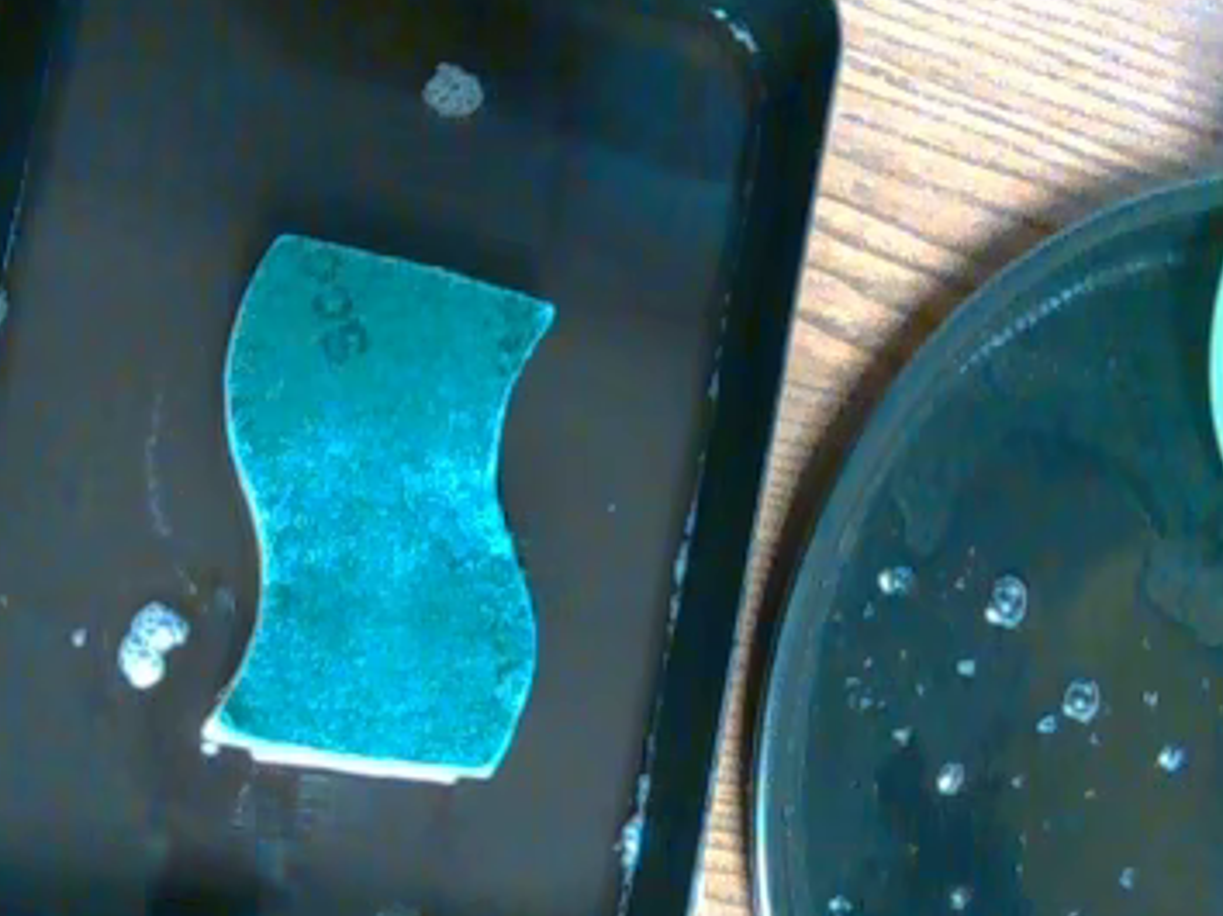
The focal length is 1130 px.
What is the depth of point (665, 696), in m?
0.30
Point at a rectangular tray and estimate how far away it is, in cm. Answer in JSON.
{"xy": [198, 119], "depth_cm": 27.2}
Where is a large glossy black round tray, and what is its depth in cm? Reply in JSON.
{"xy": [1034, 471], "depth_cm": 32.4}
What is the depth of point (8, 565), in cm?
26.1
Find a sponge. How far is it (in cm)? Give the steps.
Pixel: (381, 343)
Endpoints: (365, 773), (394, 262)
Size in the image = sqrt((394 - 365)^2 + (773 - 262)^2) = 512 px
Actual size: about 12.7 cm
Distance = focal length * actual size / size in the image = 1130 * 12.7 / 512 = 28.0 cm
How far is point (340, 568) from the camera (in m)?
0.28
